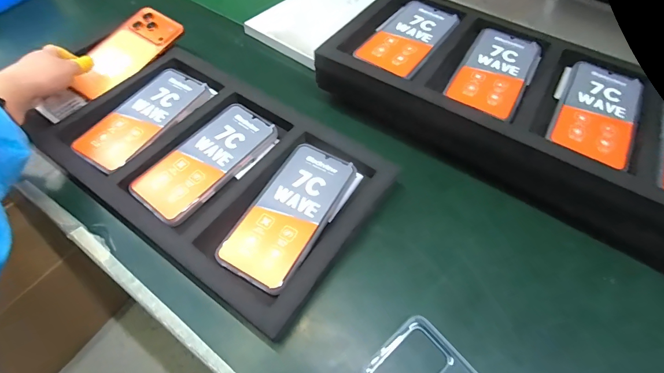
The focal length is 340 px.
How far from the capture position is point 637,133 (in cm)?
36.5

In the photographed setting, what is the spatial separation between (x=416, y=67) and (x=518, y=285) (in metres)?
0.265

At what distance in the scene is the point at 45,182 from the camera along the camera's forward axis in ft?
1.362

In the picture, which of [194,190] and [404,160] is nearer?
[194,190]

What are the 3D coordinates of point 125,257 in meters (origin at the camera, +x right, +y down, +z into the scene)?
(-0.216, 0.075, 0.359)

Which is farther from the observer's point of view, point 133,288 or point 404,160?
point 404,160

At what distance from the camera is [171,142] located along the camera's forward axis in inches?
15.98

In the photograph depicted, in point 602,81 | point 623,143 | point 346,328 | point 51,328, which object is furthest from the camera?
point 51,328

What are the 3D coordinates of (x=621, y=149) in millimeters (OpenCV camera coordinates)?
(295, -38, 352)

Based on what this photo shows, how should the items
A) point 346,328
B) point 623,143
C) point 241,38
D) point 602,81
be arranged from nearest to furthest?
point 346,328
point 623,143
point 602,81
point 241,38

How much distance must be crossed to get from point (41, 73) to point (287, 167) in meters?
0.293

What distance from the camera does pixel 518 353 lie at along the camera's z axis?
0.307m

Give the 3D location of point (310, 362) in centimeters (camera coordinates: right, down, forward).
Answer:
(-1.9, 15.6, 30.5)

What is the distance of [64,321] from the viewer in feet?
3.185

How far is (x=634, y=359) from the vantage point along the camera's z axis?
0.306 meters

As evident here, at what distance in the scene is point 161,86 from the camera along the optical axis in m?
0.462

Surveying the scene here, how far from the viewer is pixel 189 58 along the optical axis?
19.09 inches

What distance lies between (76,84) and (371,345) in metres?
0.468

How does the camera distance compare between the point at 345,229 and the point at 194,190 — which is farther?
the point at 194,190

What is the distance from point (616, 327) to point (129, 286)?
0.466 m

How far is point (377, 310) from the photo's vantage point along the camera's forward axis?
32.4cm

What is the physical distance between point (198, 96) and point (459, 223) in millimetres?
362

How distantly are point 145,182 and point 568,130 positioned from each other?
46.0cm
